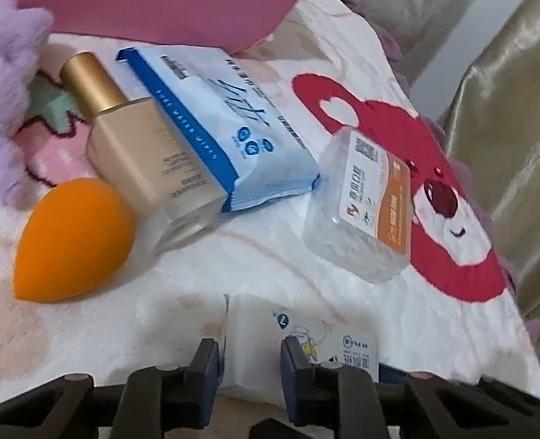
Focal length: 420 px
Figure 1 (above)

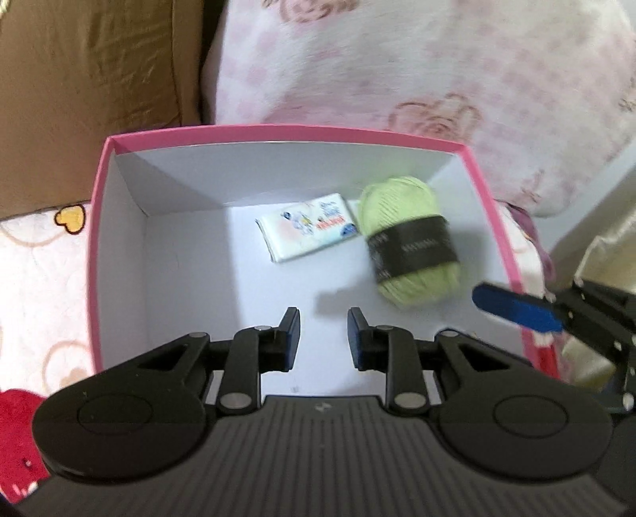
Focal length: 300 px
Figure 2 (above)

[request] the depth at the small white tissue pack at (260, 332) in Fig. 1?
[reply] around 15.3 centimeters
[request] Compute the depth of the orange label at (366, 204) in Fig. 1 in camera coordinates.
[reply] around 23.2 centimeters
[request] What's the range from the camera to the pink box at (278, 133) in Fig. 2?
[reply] around 18.3 centimeters
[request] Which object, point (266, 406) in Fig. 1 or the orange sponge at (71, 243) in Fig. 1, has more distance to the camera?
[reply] point (266, 406) in Fig. 1
